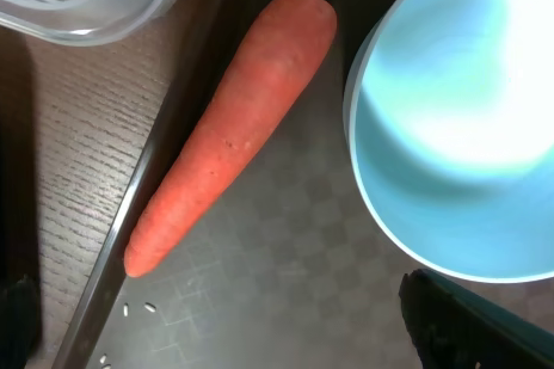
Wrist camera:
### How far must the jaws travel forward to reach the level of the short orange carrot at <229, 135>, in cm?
about 6.4 cm

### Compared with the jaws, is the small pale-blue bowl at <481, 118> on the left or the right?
right

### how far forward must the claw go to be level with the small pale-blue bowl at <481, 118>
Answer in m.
about 0.088 m

